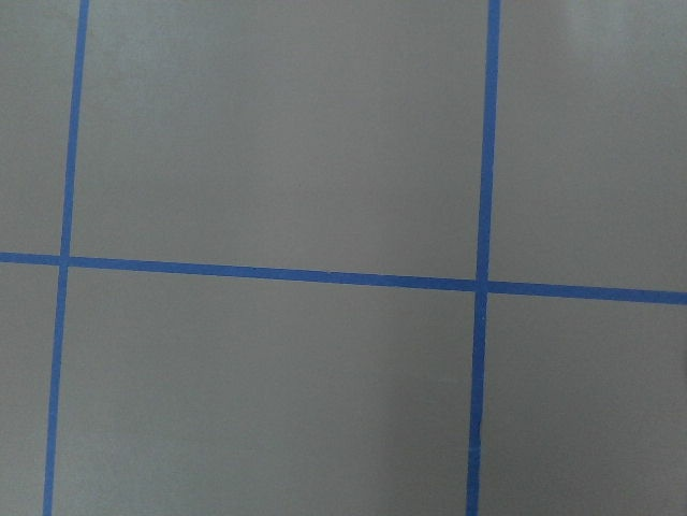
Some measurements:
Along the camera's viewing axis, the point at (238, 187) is 0.463 meters out.
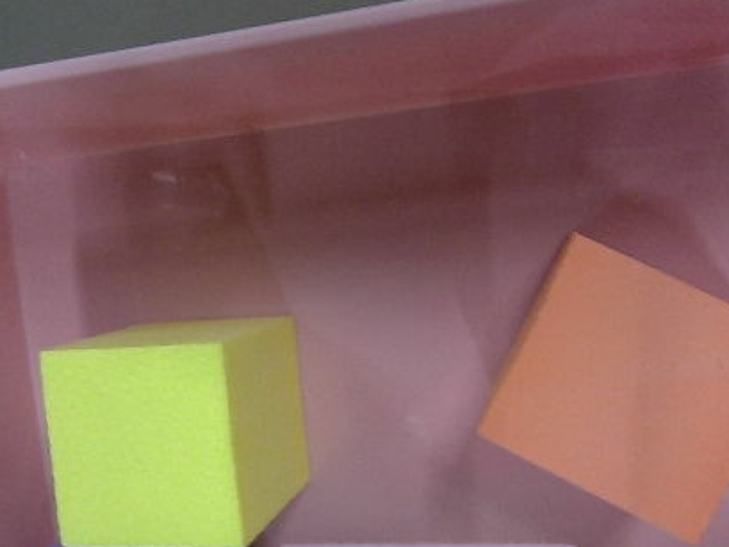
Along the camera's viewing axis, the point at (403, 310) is 0.288 meters out.
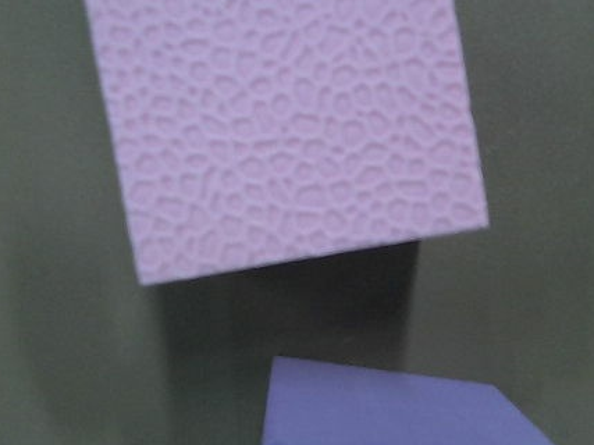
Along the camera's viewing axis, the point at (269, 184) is 0.107 meters out.
